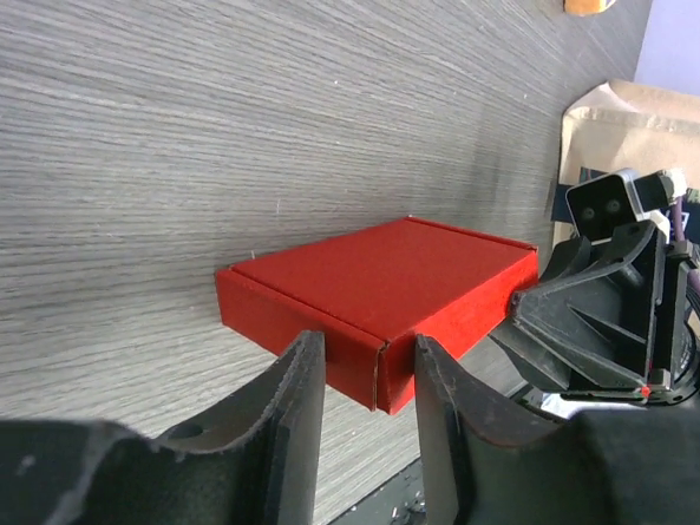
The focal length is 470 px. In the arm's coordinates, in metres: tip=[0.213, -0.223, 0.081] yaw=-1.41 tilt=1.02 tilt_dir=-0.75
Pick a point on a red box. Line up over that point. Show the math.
Red box: at (381, 286)
Where the gripper would land: (234, 296)
Offset right in the picture ≈ 0.024 m
Offset up in the picture ≈ 0.009 m
Picture right, in the arm's axes = (cos(yaw), sin(yaw)) = (cos(-1.41), sin(-1.41)) = (0.160, -0.987)
Picture up, in the arm's axes = (-sin(yaw), cos(yaw)) = (0.987, 0.160)
Move = offset right × picture right + offset up × picture up = 0.024 × (0.160, -0.987) + 0.009 × (0.987, 0.160) = (0.013, -0.022) m
Target = tip + move = (0.213, -0.223) + (0.013, -0.022) = (0.226, -0.245) m
Length of the move = √(0.013² + (-0.022)²) = 0.026 m
Lined up already (within 0.02 m)? 0.026 ≥ 0.02, so no
